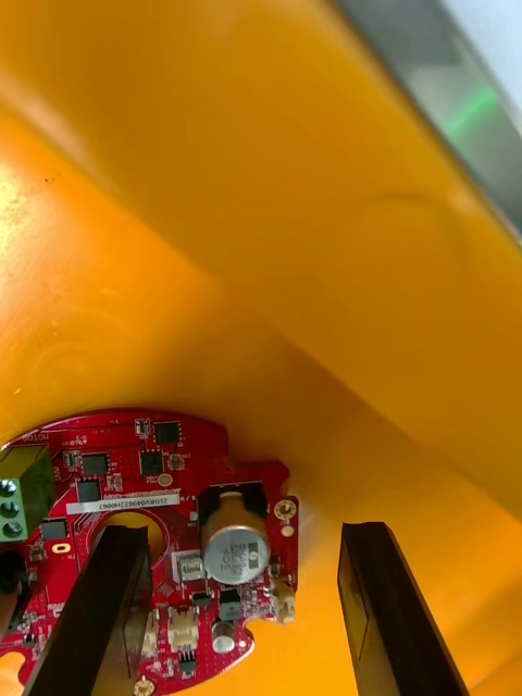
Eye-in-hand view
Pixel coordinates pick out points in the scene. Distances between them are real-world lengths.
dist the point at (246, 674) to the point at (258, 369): 4.9 inches.
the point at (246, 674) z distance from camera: 6.0 inches.
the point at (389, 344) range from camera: 4.3 inches.
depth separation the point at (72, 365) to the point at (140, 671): 0.9 inches.
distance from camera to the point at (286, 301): 3.9 inches.
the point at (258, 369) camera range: 4.2 inches.
